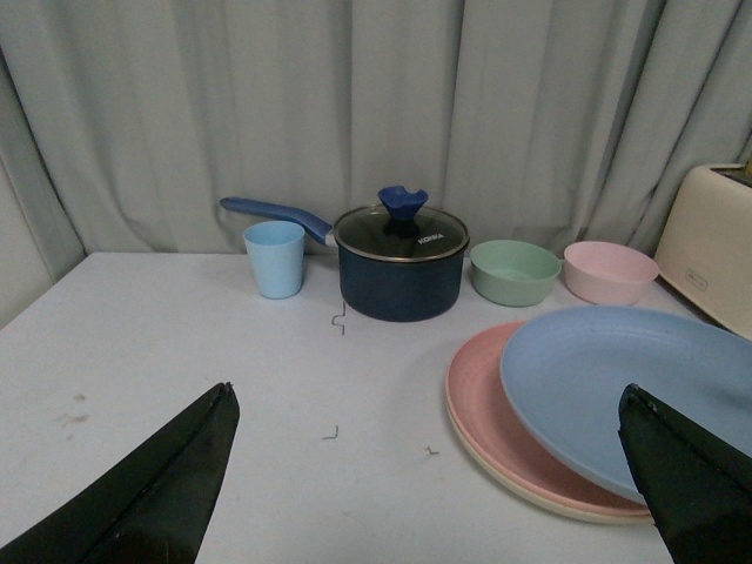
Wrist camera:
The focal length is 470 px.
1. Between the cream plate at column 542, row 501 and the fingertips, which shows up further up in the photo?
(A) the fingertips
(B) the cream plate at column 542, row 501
A
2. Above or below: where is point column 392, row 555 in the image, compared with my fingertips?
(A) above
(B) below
B
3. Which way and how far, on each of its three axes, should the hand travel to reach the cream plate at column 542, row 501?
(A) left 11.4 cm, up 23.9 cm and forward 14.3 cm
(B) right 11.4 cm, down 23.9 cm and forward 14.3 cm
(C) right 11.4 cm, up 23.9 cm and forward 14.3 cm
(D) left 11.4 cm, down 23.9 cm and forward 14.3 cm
B
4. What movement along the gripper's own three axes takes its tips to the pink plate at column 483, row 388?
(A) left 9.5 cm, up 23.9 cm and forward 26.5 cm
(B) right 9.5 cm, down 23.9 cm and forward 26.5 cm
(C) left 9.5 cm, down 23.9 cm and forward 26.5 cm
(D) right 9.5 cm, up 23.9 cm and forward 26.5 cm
B
